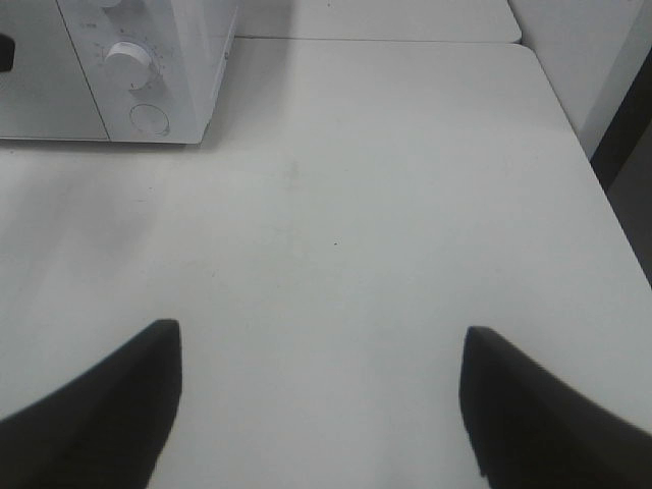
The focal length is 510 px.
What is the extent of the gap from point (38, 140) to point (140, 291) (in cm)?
21.7

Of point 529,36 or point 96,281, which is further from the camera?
point 529,36

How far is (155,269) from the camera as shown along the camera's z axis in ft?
1.414

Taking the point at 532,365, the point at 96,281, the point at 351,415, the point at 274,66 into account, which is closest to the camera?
the point at 532,365

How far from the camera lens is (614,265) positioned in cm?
43.5

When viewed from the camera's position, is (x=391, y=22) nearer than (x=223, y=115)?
No

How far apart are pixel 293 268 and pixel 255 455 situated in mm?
151

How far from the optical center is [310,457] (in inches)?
13.25

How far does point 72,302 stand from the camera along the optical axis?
0.410 metres

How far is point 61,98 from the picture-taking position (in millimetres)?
472

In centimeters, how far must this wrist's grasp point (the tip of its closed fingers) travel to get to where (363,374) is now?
26.4

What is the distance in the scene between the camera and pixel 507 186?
49.8 cm

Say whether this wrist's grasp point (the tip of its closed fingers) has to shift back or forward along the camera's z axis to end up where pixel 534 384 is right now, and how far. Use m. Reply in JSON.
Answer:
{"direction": "back", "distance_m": 0.029}

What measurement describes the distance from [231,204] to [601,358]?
33.1cm

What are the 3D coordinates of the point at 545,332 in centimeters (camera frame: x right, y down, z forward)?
(16.8, 8.2, 39.4)

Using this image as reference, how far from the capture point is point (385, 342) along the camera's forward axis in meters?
0.388

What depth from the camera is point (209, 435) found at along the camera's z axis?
345 millimetres

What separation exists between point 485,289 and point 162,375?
356 mm

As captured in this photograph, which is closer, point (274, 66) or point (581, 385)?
point (581, 385)

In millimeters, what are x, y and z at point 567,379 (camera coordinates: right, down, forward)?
(173, 110, 369)

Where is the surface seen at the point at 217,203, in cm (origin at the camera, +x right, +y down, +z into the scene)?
(-10.3, -2.2, 48.1)

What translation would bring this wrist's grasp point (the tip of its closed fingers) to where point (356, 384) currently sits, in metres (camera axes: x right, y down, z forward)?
(0.021, 0.082, 0.246)

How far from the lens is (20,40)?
0.430m

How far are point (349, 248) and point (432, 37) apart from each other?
37.2 centimetres

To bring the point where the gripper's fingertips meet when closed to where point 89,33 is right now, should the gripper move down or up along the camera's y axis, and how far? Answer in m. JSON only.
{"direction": "up", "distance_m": 0.191}

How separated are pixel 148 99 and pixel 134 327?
0.210 metres

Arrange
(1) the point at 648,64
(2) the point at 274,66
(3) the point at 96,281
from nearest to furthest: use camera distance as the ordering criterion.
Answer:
(3) the point at 96,281, (1) the point at 648,64, (2) the point at 274,66
